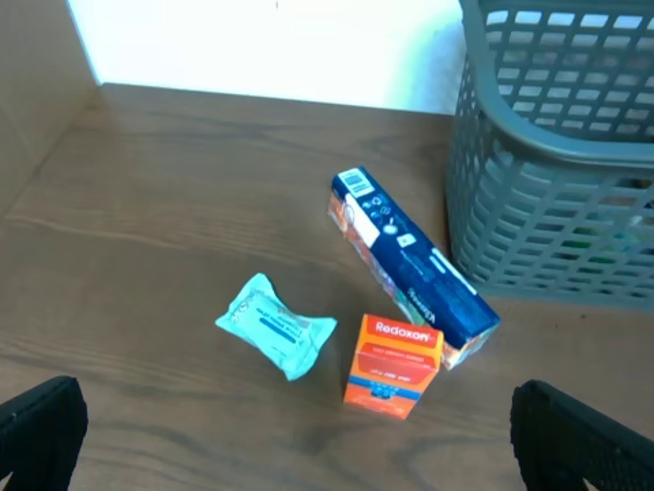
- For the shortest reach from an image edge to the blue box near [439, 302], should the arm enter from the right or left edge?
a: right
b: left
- a
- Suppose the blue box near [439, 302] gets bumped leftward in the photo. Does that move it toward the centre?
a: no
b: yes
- b
